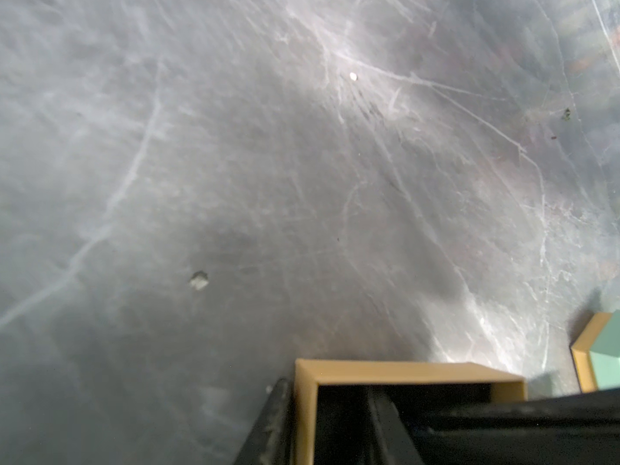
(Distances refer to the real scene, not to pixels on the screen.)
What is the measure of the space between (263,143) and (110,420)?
3.12 inches

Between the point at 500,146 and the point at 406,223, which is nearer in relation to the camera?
the point at 406,223

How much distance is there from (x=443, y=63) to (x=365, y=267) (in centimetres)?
9.8

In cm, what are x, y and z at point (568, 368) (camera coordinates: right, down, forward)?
(15.2, 7.4, 16.1)

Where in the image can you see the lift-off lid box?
(401, 368)

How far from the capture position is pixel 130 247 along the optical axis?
0.259 feet

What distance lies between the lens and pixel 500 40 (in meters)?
0.149

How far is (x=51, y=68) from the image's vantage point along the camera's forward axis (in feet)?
0.243

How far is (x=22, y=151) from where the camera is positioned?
0.235ft

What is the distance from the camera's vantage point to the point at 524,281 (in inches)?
5.79

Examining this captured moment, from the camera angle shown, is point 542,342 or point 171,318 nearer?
point 171,318

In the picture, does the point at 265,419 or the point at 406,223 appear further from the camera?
the point at 406,223

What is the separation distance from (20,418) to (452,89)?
0.576 ft

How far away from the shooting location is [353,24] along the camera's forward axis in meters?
0.110

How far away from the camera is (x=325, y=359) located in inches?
3.90

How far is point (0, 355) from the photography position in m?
0.069

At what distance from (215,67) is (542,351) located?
198 millimetres

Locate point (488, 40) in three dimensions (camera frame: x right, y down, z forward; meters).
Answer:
(0.094, -0.094, 0.144)
